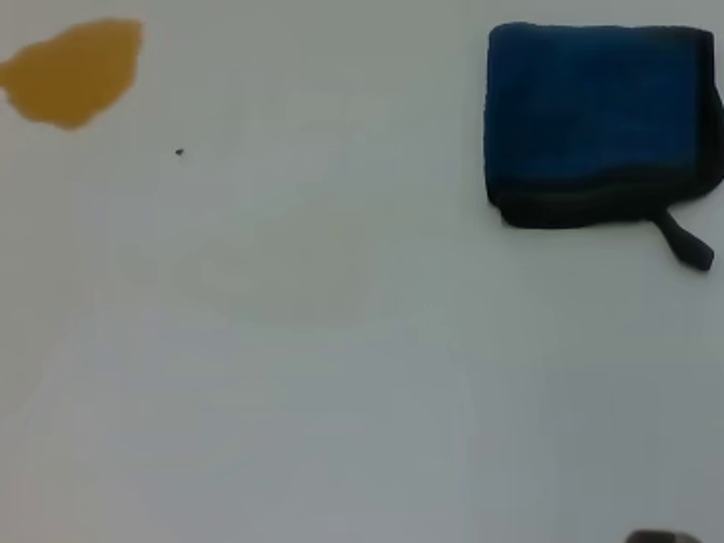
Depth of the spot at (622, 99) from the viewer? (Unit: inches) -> ~22.7 inches.
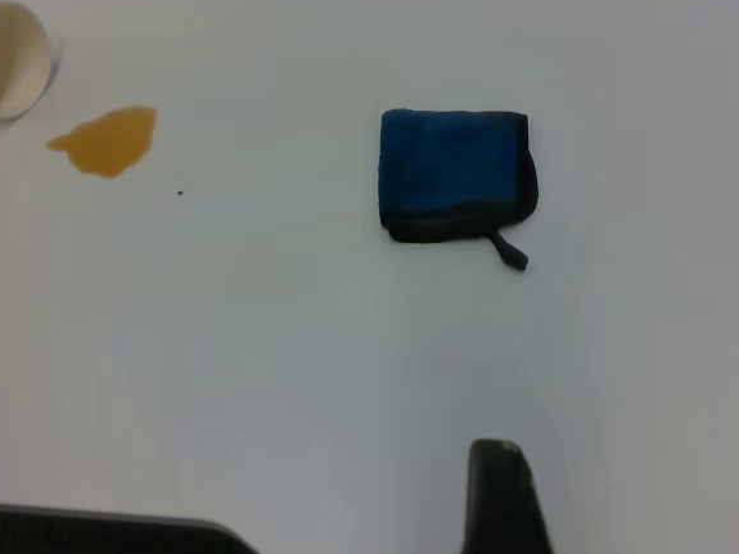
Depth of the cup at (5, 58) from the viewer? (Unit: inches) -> ~24.7 inches.
